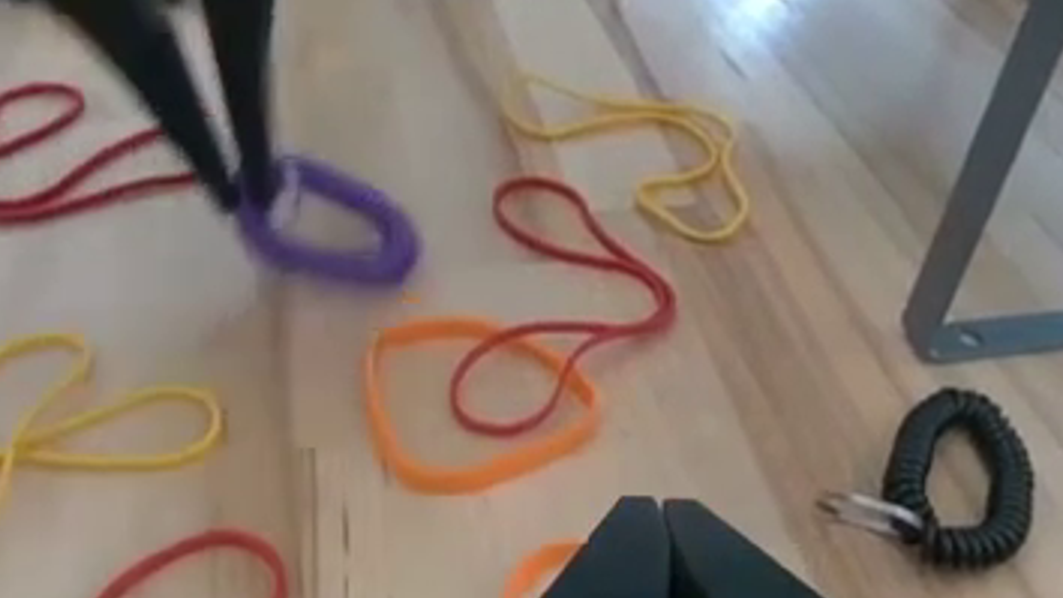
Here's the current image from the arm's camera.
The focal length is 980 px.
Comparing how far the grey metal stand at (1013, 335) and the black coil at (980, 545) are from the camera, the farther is the grey metal stand.
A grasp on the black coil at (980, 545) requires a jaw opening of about 35mm.
